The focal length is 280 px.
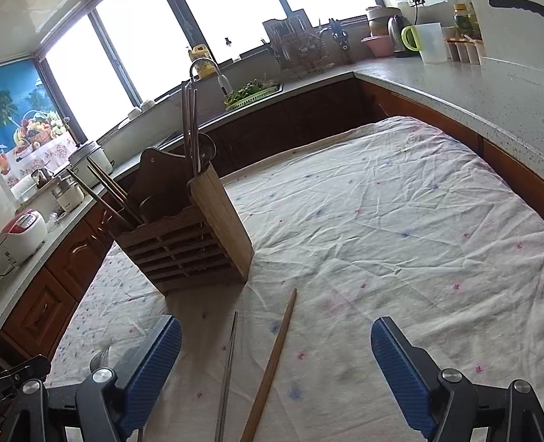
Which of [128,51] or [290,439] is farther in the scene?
[128,51]

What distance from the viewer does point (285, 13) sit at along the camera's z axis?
154.7 centimetres

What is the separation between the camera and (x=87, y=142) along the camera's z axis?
1613 mm

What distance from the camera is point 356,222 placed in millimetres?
340

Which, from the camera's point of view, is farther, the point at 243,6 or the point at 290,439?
the point at 243,6

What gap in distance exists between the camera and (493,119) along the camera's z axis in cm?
31.0

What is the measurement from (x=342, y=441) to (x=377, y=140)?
1.647 ft

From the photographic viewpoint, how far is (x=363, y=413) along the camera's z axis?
160 mm

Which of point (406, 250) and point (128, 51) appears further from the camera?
point (128, 51)

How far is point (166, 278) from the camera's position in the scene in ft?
1.178

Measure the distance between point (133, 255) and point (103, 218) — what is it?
1.227 m

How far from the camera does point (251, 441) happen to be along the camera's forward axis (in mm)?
170

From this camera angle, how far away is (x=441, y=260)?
0.777 ft

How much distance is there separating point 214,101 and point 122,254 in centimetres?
142.7

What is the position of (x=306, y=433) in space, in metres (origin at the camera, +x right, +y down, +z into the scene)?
(0.026, 0.156, 0.162)

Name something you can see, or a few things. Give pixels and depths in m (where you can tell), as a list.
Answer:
- slatted wooden utensil holder [186,244]: 0.313 m
- wooden chopstick [263,395]: 0.204 m
- grey counter [495,86]
- kettle [397,34]
- metal chopstick [222,399]: 0.212 m

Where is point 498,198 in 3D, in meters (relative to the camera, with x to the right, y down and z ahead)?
(0.273, -0.033, 0.256)

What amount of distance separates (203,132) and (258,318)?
120.9 cm
